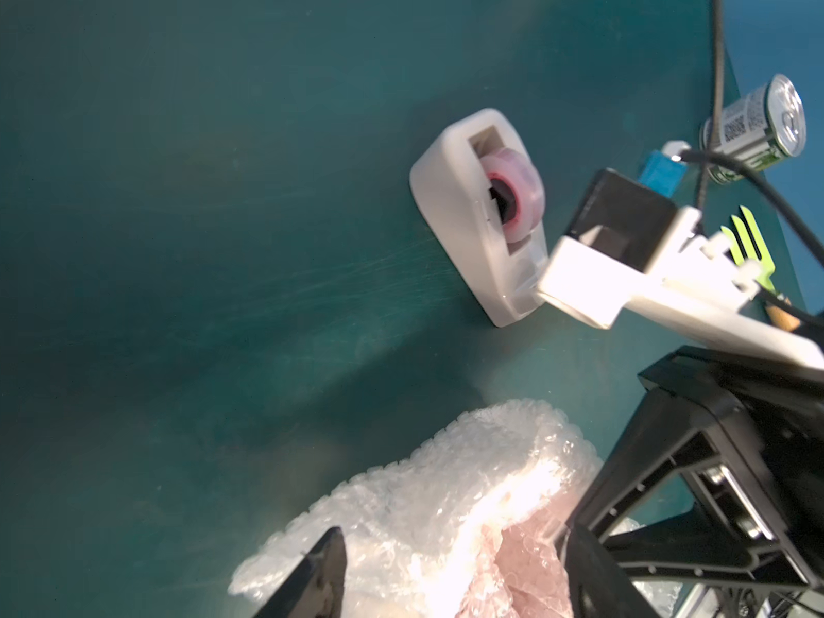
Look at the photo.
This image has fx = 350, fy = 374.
Q: Is the tape dispenser located at [477, 214] still farther away than 0.3 m along the line the tool tip is pointing?
A. Yes B. No
A: B
Q: How far should you strafe to line up with the tape dispenser located at [477, 214]?
A: 0.010 m right
